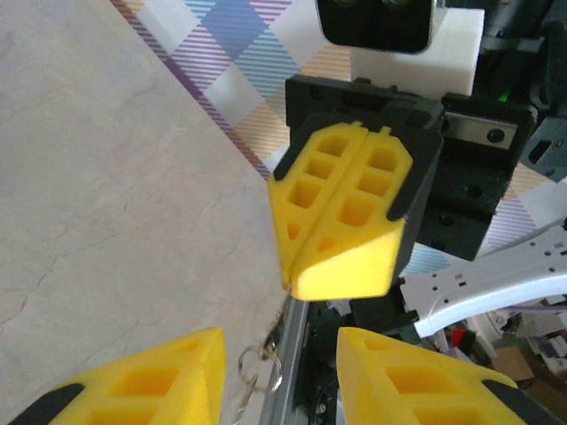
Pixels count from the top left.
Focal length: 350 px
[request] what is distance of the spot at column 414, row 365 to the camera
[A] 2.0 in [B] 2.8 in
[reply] B
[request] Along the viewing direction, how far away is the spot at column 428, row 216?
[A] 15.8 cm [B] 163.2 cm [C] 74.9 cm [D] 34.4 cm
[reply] A
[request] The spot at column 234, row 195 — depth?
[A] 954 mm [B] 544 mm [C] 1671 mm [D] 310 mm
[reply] B
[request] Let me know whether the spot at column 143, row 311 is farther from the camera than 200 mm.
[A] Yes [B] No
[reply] A
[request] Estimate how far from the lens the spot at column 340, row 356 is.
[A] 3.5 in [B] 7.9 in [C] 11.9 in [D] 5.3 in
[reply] A
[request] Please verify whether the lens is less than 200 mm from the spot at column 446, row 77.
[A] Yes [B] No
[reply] A
